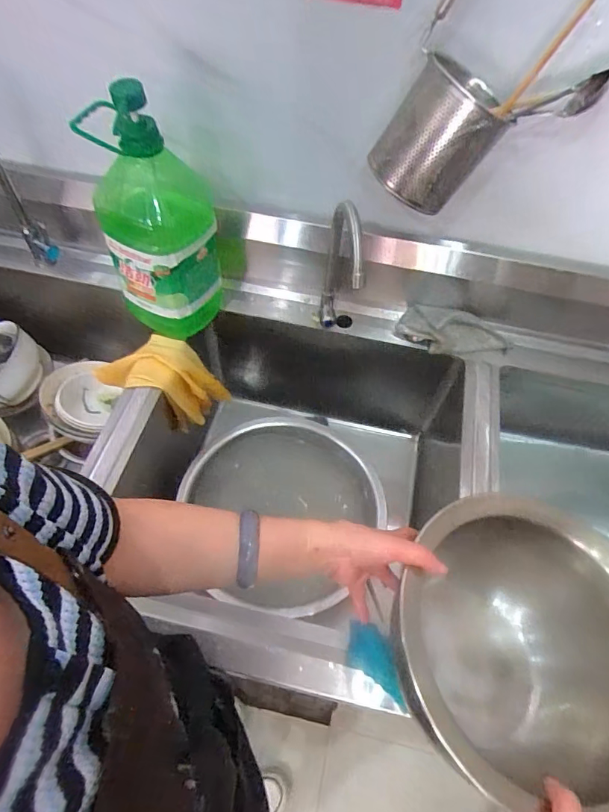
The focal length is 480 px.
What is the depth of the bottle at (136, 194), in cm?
73.6
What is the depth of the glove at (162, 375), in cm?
88.1
